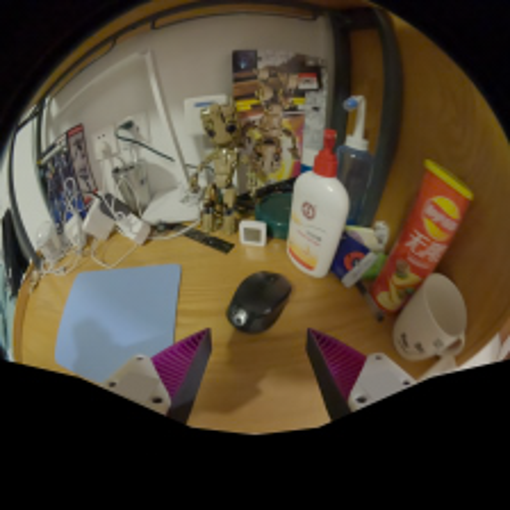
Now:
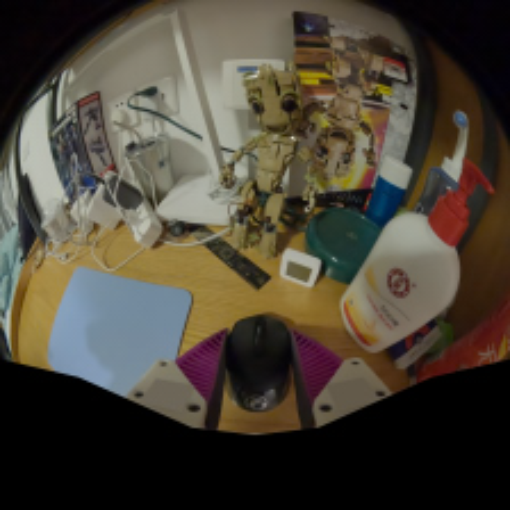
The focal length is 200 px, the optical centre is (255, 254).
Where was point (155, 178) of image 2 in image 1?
[138, 194]
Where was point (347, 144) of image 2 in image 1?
[275, 147]
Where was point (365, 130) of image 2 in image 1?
[287, 134]
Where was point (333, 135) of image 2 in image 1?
[264, 143]
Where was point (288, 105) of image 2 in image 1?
[230, 129]
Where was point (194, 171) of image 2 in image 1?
[165, 188]
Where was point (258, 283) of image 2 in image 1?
[226, 249]
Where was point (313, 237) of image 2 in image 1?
[260, 215]
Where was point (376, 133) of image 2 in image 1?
[296, 134]
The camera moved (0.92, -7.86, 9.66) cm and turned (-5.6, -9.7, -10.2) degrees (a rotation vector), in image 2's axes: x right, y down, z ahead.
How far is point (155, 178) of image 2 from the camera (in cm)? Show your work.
Same point in image 1: (138, 194)
Lens distortion: too large to triangulate
Estimated depth ≈ 30.5 cm
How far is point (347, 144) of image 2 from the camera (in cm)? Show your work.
Same point in image 1: (275, 147)
Lens distortion: too large to triangulate
Estimated depth ≈ 23.7 cm
